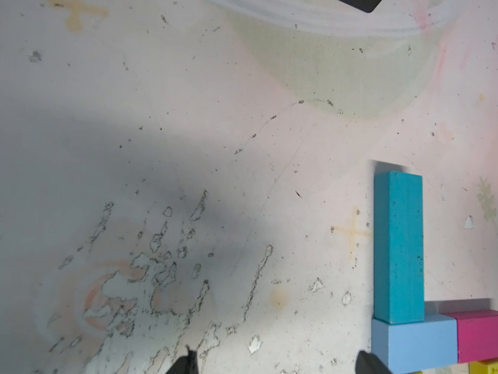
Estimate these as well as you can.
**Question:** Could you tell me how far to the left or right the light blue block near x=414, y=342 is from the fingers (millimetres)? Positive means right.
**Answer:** 84

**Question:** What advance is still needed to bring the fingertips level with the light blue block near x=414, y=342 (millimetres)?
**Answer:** 46

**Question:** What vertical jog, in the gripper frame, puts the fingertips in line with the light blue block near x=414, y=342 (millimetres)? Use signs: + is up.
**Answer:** -56

